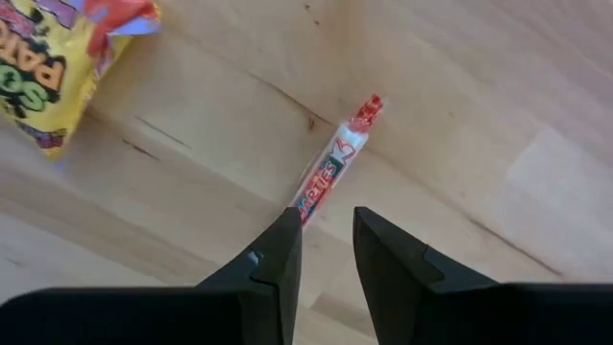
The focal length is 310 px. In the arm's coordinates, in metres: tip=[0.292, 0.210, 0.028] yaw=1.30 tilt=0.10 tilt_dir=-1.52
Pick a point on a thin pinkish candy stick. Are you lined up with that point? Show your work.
Thin pinkish candy stick: at (333, 164)
Spot straight below the gripper: (334, 190)
Error right in the picture ≈ -0.001 m
Error up in the picture ≈ 0.011 m
Picture right, in the arm's axes = (cos(yaw), sin(yaw)) = (cos(1.30), sin(1.30)) = (0.267, 0.964)
Picture up, in the arm's axes = (-sin(yaw), cos(yaw)) = (-0.964, 0.267)
Move = error right · picture right + error up · picture up = -0.001 · (0.267, 0.964) + 0.011 · (-0.964, 0.267) = (-0.011, 0.002) m
Target = tip + move = (0.292, 0.210) + (-0.011, 0.002) = (0.281, 0.212) m
Length of the move = √((-0.011)² + 0.002²) = 0.011 m
Lined up (within 0.02 m)? 0.011 < 0.02, so yes
